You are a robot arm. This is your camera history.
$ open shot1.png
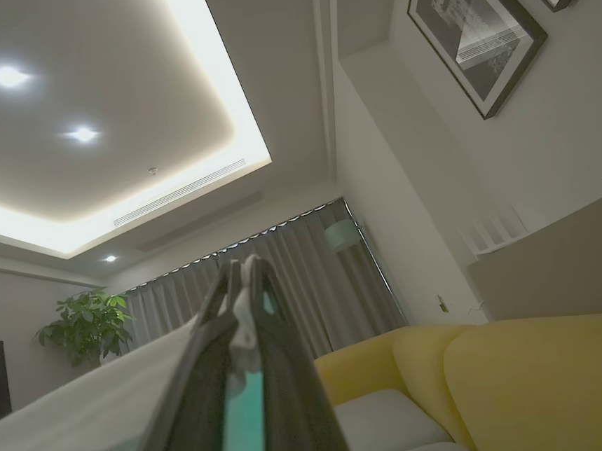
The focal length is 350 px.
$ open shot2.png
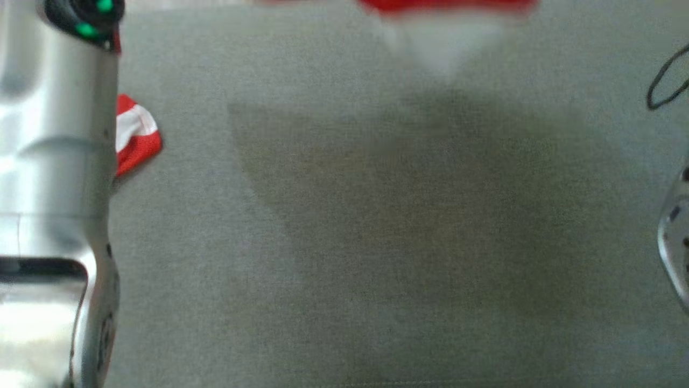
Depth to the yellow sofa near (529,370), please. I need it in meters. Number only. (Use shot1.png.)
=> 0.71
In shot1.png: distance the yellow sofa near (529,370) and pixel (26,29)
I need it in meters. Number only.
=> 2.22
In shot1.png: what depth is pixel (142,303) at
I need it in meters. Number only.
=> 3.72
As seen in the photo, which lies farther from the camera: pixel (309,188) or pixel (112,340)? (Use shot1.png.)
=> pixel (309,188)
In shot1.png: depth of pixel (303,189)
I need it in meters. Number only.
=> 3.85
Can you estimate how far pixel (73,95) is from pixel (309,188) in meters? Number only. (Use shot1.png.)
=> 2.46
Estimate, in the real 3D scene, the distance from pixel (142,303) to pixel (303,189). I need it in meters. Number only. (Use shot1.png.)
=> 2.24
